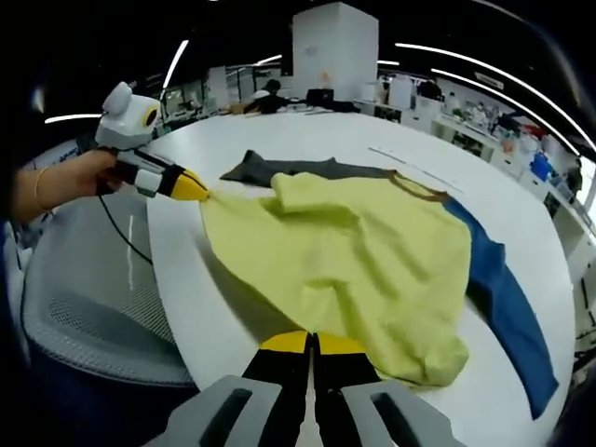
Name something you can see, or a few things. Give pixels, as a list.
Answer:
- grey sleeve (298,169)
- grey mesh chair (84,307)
- blue sleeve (507,307)

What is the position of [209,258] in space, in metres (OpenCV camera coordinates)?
(-0.124, 0.023, 0.229)

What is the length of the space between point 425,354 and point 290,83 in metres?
3.877

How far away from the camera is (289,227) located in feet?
0.852

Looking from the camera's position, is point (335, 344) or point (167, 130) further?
point (167, 130)

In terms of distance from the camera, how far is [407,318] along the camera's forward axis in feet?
0.535

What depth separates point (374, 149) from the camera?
20.05 inches

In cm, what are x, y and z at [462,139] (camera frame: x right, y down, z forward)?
(362.3, -238.7, 312.5)

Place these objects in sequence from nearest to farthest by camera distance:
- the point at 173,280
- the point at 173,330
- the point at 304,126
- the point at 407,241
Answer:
1. the point at 173,330
2. the point at 173,280
3. the point at 407,241
4. the point at 304,126

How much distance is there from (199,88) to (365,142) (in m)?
5.694

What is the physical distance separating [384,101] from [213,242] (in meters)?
2.801

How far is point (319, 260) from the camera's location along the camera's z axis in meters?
0.222

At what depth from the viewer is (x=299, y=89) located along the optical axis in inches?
103.94

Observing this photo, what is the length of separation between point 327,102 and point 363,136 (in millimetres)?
706

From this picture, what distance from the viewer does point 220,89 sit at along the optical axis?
3.846m

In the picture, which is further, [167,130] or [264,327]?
[167,130]

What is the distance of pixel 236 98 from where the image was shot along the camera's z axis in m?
4.225

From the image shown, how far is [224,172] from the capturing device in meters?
0.411
